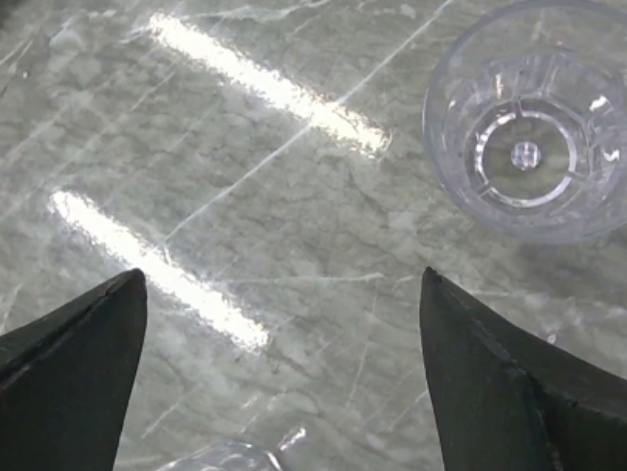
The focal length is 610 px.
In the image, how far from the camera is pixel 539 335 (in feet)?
0.938

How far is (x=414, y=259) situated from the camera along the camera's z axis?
0.988 feet

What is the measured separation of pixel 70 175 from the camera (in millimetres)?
351

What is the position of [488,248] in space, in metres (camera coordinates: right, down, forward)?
(0.083, 0.006, 0.293)

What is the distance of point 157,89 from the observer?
33.9 cm

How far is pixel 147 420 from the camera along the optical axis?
1.092ft

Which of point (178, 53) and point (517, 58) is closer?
point (517, 58)

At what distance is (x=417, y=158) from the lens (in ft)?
0.991

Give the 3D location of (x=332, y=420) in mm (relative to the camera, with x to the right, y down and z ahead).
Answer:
(9, 92, 308)

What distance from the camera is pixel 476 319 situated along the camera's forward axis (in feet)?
0.359

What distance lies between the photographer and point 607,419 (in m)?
0.063

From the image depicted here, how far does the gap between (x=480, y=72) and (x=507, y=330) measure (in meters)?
0.217

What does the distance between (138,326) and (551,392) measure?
0.098 meters

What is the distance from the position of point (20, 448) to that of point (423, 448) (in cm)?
24.3

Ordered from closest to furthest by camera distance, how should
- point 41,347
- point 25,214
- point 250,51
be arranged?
point 41,347 < point 250,51 < point 25,214

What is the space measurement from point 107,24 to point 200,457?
250mm

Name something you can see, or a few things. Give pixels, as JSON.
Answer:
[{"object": "upright glass", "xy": [553, 120]}]

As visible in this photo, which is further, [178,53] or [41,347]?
[178,53]
